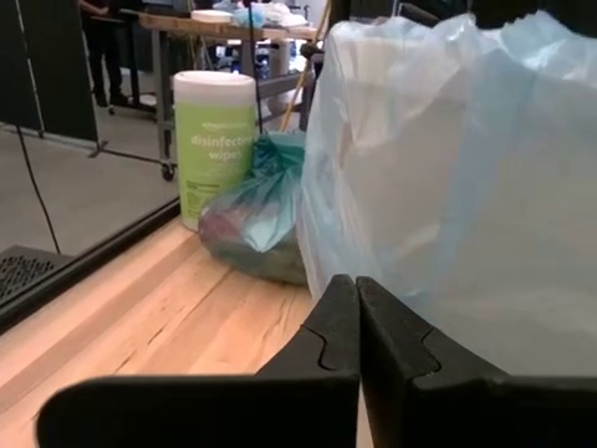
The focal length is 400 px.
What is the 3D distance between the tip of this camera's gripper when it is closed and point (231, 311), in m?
0.361

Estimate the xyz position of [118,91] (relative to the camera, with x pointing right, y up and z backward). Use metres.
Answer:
(-1.776, 1.314, -4.093)

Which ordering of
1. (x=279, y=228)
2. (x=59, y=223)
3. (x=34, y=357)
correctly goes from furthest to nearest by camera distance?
(x=59, y=223) > (x=279, y=228) > (x=34, y=357)

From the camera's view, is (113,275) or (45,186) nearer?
(113,275)

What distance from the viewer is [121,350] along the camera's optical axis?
0.386 m

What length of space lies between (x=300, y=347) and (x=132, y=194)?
2.790m

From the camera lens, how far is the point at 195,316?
0.436m

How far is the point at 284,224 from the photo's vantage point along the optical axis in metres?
0.462

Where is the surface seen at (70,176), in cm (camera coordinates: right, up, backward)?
(-155.5, 32.7, -283.2)

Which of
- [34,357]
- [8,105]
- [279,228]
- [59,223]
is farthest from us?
[8,105]

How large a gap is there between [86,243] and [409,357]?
225.3 cm

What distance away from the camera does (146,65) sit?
422.8cm

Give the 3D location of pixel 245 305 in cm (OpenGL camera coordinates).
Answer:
(-5.9, -9.3, -46.1)

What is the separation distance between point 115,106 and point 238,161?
170.50 inches

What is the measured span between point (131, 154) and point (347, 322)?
347.6cm

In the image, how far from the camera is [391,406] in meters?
0.068

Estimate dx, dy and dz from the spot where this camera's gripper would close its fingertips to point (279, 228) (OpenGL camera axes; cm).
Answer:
(-3.8, 1.5, -35.5)

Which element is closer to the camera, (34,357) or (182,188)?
(34,357)

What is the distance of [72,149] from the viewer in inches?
130.83

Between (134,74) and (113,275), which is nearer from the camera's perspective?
(113,275)

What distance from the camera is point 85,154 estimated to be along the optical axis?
326.3cm

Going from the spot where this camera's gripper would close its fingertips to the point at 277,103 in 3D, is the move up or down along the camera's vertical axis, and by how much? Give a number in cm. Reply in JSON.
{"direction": "up", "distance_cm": 87.6}

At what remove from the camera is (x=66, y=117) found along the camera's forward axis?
10.442ft

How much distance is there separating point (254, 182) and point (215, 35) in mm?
2061

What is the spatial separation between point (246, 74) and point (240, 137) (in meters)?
1.900

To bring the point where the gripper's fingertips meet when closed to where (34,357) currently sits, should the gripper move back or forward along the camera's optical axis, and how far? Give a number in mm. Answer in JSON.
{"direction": "forward", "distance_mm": 262}

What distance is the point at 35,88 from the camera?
10.237 feet
